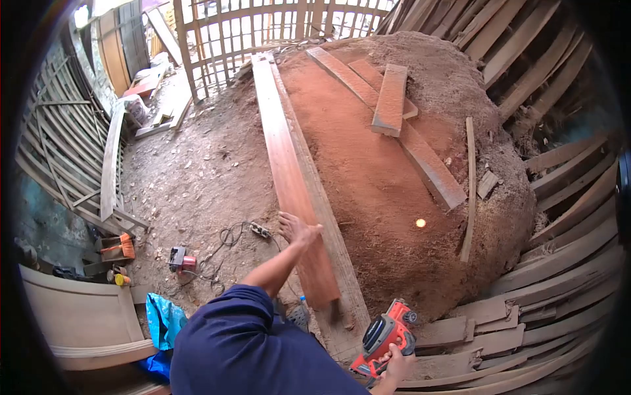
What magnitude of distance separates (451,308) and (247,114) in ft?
7.974

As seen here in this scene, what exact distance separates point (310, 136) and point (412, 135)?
0.544 metres

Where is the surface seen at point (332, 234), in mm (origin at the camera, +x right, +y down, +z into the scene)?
(34, 135, 733)

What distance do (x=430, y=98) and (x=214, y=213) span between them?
1.787m

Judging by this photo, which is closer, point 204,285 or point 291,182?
point 291,182

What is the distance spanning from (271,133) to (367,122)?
18.53 inches

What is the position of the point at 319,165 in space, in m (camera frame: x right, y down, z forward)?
(-0.016, -0.164, 1.037)

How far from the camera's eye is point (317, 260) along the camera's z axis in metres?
0.637

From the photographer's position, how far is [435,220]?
82.8 centimetres

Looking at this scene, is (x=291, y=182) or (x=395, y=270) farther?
(x=395, y=270)

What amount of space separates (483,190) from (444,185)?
35.7 centimetres

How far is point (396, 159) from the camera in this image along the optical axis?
880 millimetres

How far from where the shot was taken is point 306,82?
3.916 ft

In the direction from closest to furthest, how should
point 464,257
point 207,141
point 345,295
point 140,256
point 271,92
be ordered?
point 345,295
point 464,257
point 271,92
point 140,256
point 207,141

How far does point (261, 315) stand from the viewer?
24.8 cm

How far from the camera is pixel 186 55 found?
1397mm

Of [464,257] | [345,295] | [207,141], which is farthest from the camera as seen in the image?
[207,141]

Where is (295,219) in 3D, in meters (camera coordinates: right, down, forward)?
(-0.088, 0.069, 0.650)

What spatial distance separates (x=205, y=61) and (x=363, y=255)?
247.4 centimetres

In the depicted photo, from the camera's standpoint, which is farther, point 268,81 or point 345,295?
point 268,81

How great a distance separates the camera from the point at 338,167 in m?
0.985

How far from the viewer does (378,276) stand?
3.121 ft

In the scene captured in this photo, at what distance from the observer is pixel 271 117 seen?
904 mm
